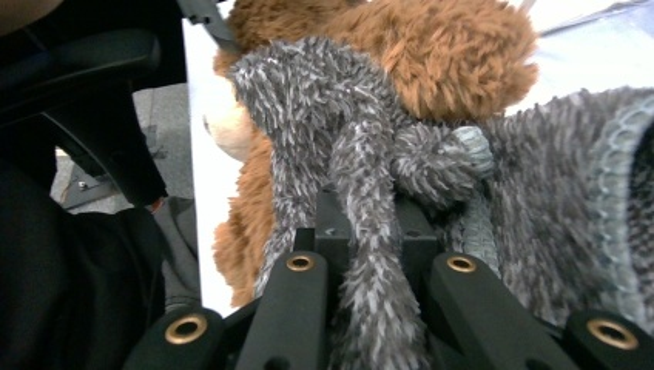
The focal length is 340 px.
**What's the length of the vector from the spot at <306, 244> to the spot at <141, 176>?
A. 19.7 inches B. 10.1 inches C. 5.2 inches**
A. 19.7 inches

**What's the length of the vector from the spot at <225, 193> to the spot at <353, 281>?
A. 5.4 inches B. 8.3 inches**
B. 8.3 inches

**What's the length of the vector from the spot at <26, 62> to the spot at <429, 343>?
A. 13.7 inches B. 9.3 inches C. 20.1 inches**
C. 20.1 inches

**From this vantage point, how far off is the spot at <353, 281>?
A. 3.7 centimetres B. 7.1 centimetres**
B. 7.1 centimetres

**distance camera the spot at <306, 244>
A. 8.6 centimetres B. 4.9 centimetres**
A. 8.6 centimetres

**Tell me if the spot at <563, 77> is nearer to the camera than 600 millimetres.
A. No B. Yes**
B. Yes

